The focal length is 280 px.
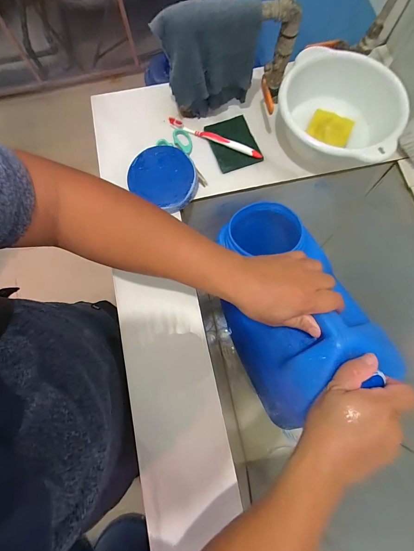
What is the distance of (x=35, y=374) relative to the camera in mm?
280

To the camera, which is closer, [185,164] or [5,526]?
[5,526]

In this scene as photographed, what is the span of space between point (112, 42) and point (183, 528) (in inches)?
81.52

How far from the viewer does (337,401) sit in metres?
0.302

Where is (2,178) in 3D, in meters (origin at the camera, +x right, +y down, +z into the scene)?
(-0.169, -0.081, 0.233)

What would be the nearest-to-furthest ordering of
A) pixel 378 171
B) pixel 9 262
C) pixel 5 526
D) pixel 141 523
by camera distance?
pixel 5 526 < pixel 378 171 < pixel 141 523 < pixel 9 262

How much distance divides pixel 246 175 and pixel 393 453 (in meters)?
0.433

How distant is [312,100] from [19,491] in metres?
0.677

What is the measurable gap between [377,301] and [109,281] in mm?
1198

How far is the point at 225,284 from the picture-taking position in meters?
0.326

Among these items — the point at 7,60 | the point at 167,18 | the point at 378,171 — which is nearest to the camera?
the point at 167,18

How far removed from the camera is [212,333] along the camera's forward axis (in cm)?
82.6

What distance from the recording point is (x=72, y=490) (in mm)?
296

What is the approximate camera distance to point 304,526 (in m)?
0.258

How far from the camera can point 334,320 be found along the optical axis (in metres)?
0.341

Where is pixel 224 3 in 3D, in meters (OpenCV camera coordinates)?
(0.024, -0.372, 0.371)

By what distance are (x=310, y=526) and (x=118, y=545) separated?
1045mm

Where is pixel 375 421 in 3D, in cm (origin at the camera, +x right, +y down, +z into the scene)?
(16.6, 14.4, 28.0)

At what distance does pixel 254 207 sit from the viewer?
46.1 cm

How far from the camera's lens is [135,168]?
1.598 ft

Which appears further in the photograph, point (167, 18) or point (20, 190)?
point (167, 18)

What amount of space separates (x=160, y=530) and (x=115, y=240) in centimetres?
37.6
